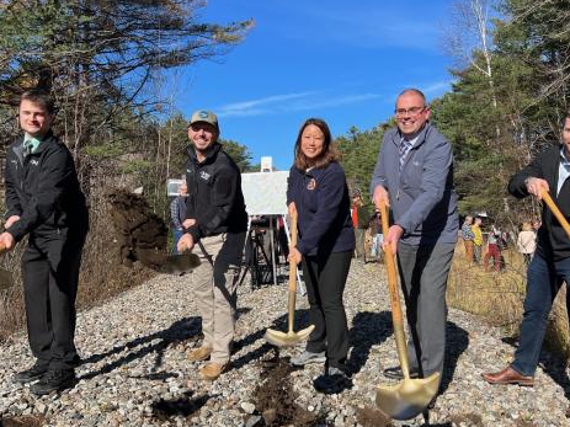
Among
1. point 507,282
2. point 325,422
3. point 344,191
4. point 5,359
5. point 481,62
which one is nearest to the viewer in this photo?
point 325,422

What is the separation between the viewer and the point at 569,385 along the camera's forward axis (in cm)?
402

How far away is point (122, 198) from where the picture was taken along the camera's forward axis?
9186 mm

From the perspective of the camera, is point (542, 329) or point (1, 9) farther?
point (1, 9)

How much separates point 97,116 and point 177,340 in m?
8.68

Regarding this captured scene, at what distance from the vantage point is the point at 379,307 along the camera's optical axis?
23.5 ft

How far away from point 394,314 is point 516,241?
177 inches

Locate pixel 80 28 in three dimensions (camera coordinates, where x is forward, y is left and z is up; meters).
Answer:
(11.95, 4.53, 4.10)

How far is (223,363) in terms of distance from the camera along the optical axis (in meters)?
4.37

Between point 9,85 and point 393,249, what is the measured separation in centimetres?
975

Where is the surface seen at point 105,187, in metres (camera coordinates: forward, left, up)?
(10.27, 3.45, 0.49)

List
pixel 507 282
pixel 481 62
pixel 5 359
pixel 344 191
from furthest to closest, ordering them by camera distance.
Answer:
pixel 481 62, pixel 507 282, pixel 5 359, pixel 344 191

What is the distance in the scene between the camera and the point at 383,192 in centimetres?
359

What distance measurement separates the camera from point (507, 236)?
11054 mm

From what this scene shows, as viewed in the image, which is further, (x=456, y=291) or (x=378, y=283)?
(x=378, y=283)

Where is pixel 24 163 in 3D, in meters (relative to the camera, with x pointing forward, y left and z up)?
(3.94, 1.91, 0.37)

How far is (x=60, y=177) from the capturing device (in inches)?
151

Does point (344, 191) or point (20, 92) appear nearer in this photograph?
point (344, 191)

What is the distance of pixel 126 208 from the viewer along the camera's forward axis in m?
9.24

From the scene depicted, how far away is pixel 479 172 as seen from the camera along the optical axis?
25.5 metres

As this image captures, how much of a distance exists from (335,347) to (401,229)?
54.8 inches

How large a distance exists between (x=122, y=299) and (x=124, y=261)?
1034 millimetres

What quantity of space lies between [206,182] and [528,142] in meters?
18.3
